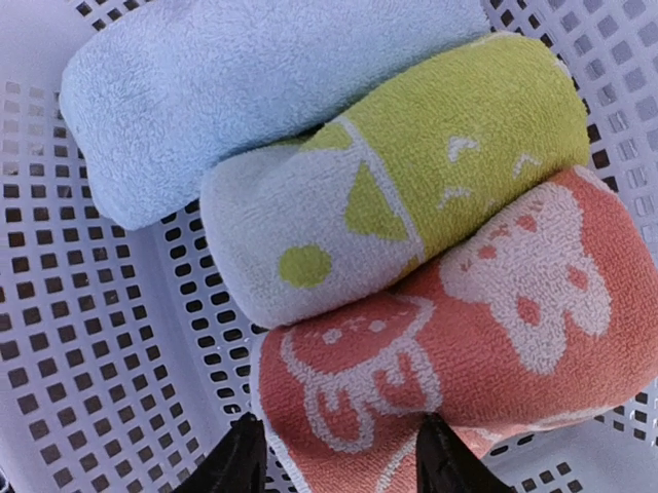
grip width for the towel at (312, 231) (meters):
0.054
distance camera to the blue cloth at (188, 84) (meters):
0.108
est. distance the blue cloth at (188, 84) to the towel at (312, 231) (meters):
0.071
